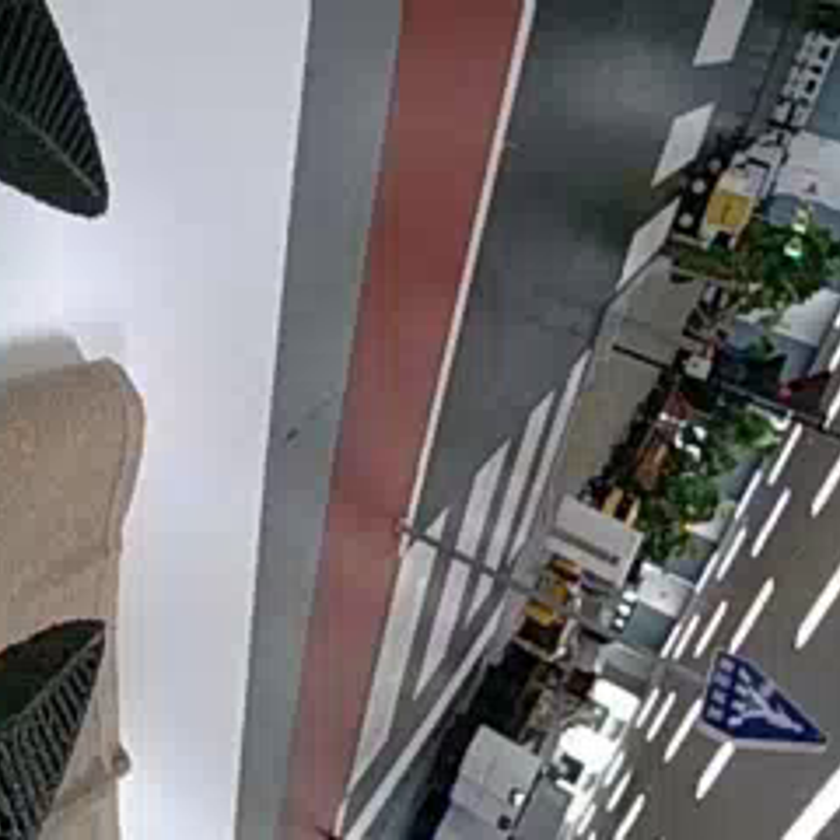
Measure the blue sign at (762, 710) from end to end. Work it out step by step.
True size ≈ 45.4 cm
Edges: (707, 692), (820, 729)
Apparent size = √((820 − 707)² + (729 − 692)²) = 119 px
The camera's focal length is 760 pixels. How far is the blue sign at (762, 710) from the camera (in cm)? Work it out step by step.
Distance from the camera = focal length × true size ÷ apparent size = 760 × 45.4 ÷ 119 = 289.9 cm
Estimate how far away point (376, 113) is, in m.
2.053
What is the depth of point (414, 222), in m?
2.549
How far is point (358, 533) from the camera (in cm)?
328.5
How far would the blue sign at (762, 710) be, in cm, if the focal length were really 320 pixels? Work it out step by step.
Distance from the camera = focal length × true size ÷ apparent size = 320 × 45.4 ÷ 119 = 122.1 cm
